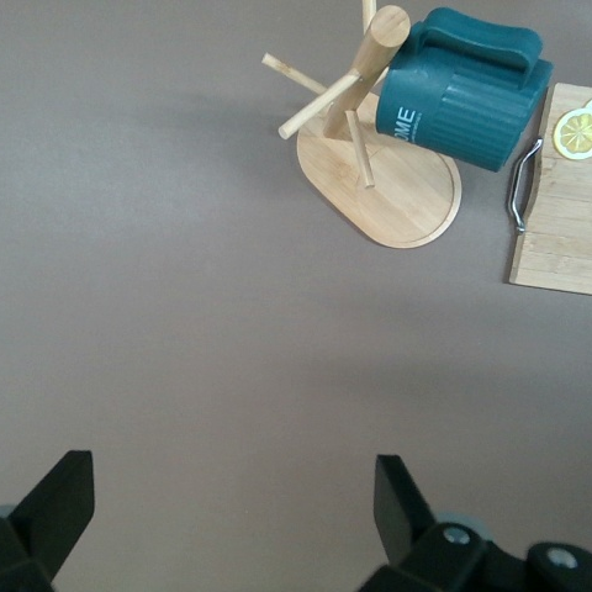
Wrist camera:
fingertip offset to the teal ribbed mug	144 mm right; 194 mm up; 166 mm forward
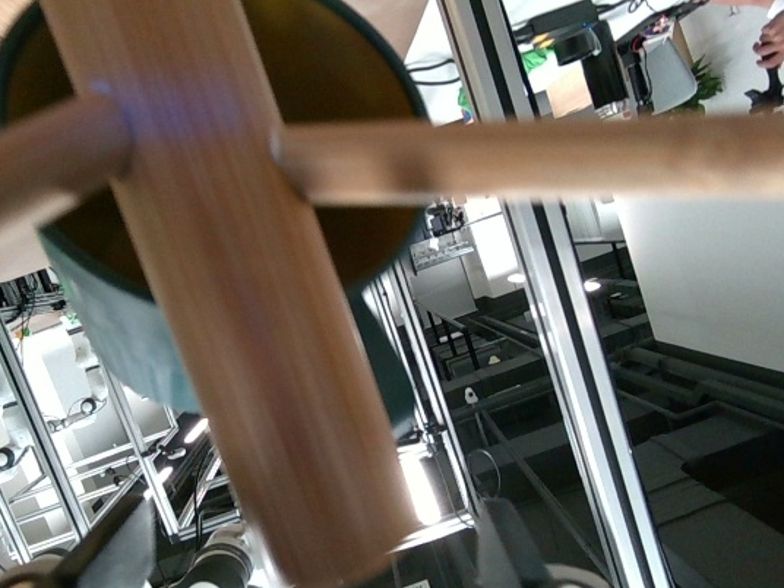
fingertip offset to the wooden mug tree	12 mm left; 94 mm up; 87 mm back
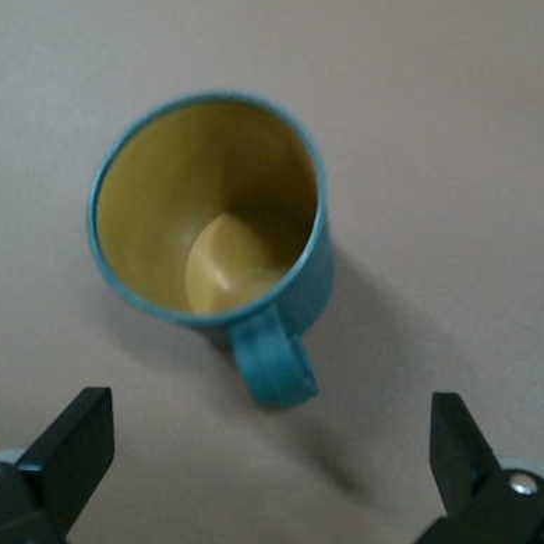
fingertip offset to the cup	36 mm left; 54 mm up; 97 mm forward
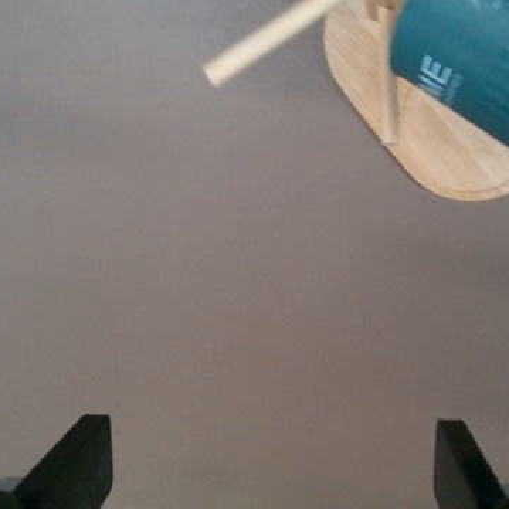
fingertip offset to the wooden mug tree	123 mm right; 111 mm up; 307 mm forward
